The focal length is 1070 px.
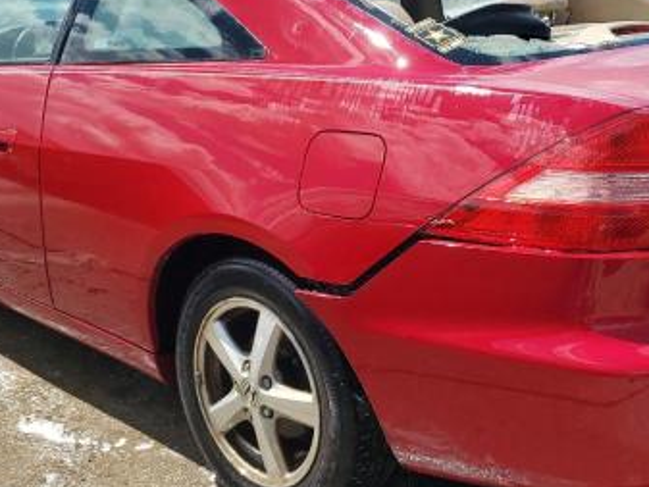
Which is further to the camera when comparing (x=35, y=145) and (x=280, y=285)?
(x=35, y=145)

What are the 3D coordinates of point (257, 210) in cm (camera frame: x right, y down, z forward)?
(-15, -7, 238)

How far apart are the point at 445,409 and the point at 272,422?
1.93 feet

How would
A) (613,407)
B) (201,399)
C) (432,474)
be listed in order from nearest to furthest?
1. (613,407)
2. (432,474)
3. (201,399)

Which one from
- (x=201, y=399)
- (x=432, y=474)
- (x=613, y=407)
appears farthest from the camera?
(x=201, y=399)

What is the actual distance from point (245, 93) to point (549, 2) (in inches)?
53.4

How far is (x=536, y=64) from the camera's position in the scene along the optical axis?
7.43 ft

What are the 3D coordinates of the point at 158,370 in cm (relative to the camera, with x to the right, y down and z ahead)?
(-45, 34, 292)

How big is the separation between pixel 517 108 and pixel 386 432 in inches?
29.8

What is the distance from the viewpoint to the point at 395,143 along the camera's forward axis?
2.15 m

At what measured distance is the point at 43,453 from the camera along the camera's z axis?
319 centimetres

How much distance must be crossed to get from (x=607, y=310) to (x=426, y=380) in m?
0.42

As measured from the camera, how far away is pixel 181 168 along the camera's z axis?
258cm

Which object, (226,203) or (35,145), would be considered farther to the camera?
(35,145)

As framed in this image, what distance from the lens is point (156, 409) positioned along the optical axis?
347 cm

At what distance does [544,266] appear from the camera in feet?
6.42

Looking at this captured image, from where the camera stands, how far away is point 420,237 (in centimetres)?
209

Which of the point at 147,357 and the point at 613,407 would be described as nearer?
the point at 613,407

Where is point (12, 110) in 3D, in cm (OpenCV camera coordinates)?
(-92, -39, 322)

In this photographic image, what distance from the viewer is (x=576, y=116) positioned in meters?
1.98

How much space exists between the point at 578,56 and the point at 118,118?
1192 mm

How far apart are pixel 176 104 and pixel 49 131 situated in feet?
1.87

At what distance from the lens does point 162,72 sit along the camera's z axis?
8.99 ft
